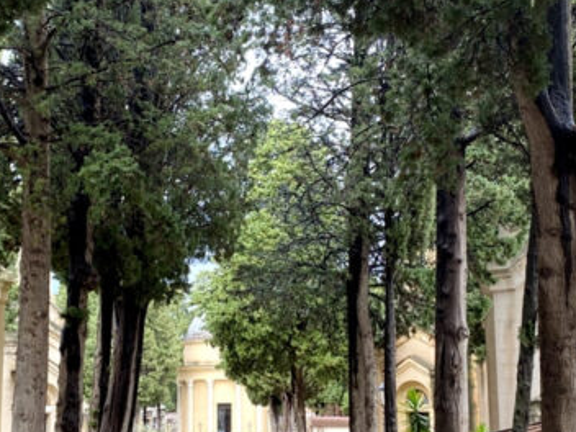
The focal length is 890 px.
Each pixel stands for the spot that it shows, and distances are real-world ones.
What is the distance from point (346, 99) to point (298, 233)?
13.1 ft

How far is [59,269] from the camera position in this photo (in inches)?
666

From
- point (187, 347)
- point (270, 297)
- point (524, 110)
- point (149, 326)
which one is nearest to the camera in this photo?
point (524, 110)

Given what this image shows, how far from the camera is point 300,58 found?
17034mm

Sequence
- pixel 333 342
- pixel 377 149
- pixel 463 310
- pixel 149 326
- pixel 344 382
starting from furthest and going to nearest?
pixel 149 326 → pixel 344 382 → pixel 333 342 → pixel 377 149 → pixel 463 310

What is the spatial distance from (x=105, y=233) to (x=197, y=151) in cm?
248

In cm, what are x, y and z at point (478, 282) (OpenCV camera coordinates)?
(416, 147, 1976)

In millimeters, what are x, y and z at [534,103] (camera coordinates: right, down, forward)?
(2550, -1158, 9494)

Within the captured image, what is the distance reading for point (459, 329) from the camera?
13662 millimetres

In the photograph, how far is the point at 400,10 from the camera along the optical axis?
9.47m

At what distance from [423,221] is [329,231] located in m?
4.45

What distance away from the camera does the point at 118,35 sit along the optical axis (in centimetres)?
1405

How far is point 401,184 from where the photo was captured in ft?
43.0

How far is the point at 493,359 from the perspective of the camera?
68.5 ft

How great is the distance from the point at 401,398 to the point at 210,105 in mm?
23455

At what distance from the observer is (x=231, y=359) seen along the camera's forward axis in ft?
101

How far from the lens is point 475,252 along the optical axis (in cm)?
1880

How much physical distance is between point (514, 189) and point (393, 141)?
105 inches

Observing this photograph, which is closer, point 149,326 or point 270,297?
point 270,297

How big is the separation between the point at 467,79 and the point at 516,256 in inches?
452

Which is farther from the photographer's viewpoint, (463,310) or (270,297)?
(270,297)

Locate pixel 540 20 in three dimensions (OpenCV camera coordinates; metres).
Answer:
(2.33, -1.81, 8.50)
